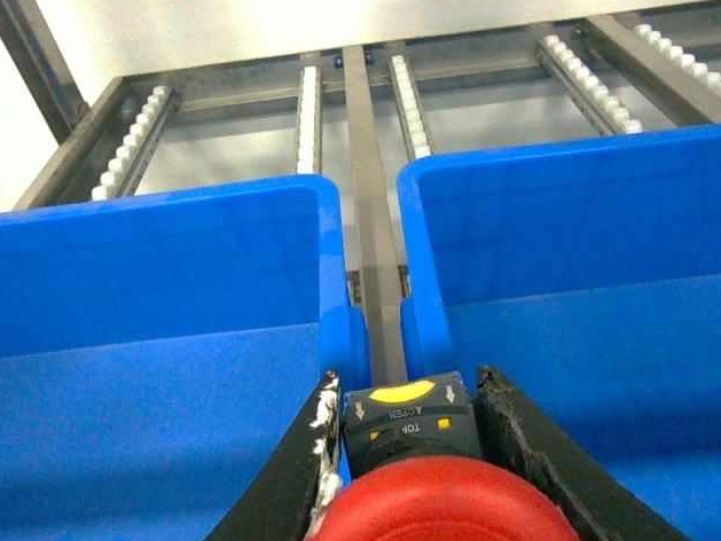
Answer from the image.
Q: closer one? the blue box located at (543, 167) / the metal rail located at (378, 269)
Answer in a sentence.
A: The blue box is the nearer one.
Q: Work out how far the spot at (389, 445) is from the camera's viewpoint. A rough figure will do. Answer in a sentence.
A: I'd say 3 inches.
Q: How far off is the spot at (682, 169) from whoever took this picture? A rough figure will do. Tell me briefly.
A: Close to 13 inches.
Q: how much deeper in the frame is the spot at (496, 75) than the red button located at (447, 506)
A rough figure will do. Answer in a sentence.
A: That's about 33 inches.
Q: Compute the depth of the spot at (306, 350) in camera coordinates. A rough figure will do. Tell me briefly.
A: Close to 16 inches.
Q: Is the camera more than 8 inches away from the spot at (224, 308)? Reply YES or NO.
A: YES.
